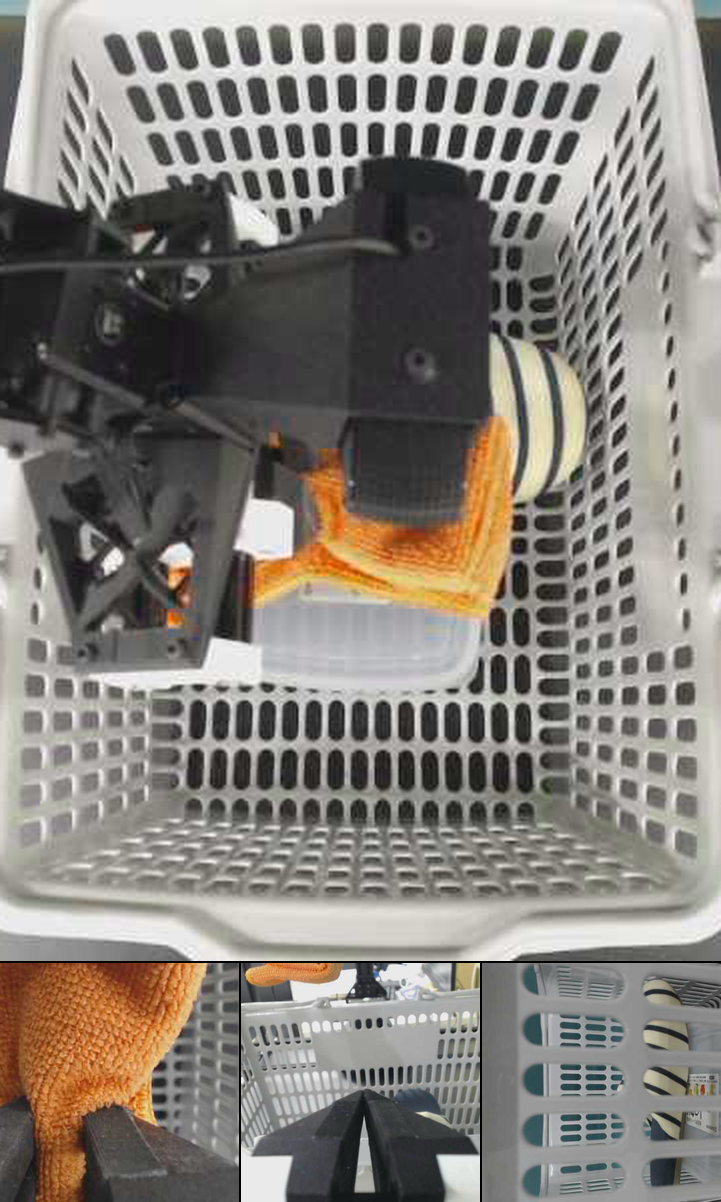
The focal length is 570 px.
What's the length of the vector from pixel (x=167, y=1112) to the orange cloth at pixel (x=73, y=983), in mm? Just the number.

369

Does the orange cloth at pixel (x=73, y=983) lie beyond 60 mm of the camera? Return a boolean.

true

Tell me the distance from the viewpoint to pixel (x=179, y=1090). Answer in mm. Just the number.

483

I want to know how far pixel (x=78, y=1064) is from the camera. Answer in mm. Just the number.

129

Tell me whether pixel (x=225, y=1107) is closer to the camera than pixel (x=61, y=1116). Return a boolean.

false

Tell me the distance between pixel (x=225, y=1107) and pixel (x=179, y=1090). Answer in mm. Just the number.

57

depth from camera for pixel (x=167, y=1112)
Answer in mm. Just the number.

491

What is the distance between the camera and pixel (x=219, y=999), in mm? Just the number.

424

